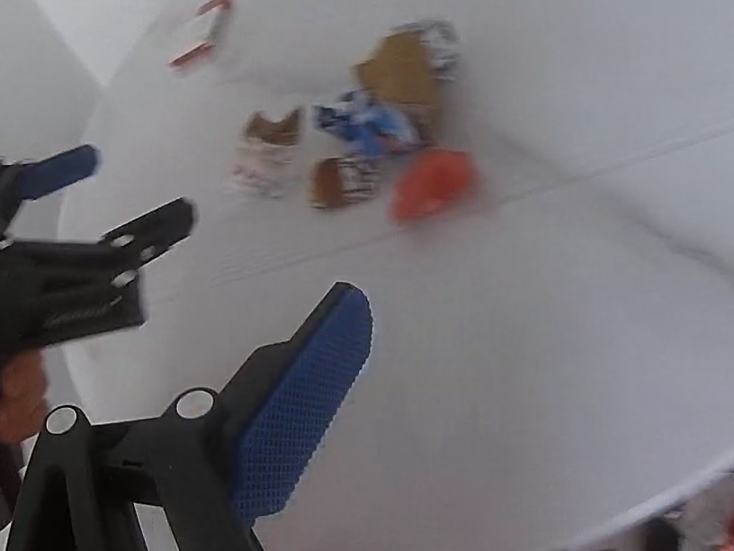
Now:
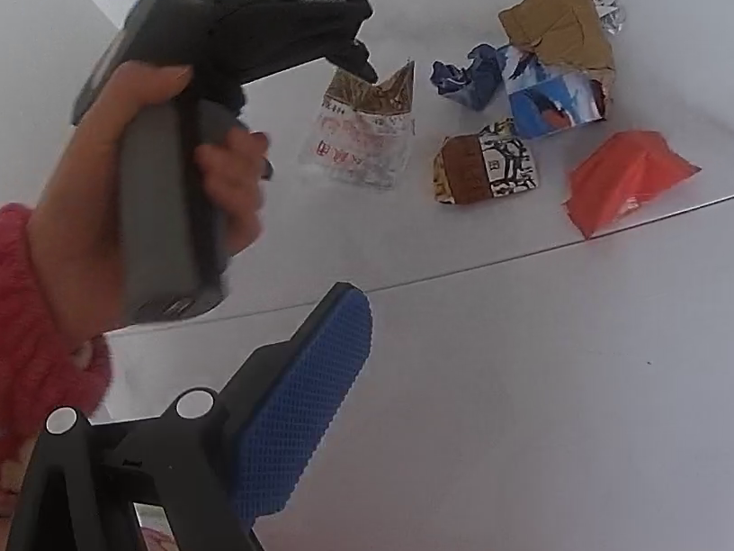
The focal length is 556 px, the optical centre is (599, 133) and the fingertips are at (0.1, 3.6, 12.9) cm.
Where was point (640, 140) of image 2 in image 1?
[446, 157]
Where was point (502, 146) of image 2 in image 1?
[356, 165]
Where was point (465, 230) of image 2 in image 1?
[324, 227]
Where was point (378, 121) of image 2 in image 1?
[279, 150]
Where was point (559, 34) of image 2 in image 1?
[393, 80]
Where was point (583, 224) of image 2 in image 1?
[400, 221]
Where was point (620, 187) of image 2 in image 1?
[425, 194]
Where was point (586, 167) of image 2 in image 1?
[407, 179]
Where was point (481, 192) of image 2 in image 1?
[340, 199]
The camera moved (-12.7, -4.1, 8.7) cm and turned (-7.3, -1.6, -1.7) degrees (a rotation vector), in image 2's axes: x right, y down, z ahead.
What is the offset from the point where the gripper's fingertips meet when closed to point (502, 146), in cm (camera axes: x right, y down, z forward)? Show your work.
Same point in image 1: (356, 165)
Lens distortion: too large to triangulate
Estimated depth ≈ 33.6 cm
Right of the camera = (x − centre x) × depth / focal length = (502 − 599) × 33.6 / 556 = -5.9 cm
Down from the camera = (y − centre y) × depth / focal length = (146 − 133) × 33.6 / 556 = 0.8 cm
Offset = (right, down, depth) − fingertips = (-5.9, 0.8, 33.6) − (0.1, 3.6, 12.9) = (-6.0, -2.8, 20.7) cm
Would the fingertips close on that exact spot? no
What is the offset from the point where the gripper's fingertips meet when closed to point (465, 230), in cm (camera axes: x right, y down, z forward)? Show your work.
Same point in image 1: (324, 227)
Lens distortion: too large to triangulate
Estimated depth ≈ 32.7 cm
Right of the camera ≈ -8.1 cm
Down from the camera ≈ 5.9 cm
Offset = (right, down, depth) − fingertips = (-8.1, 5.9, 32.7) − (0.1, 3.6, 12.9) = (-8.2, 2.3, 19.8) cm
Would the fingertips close on that exact spot? no
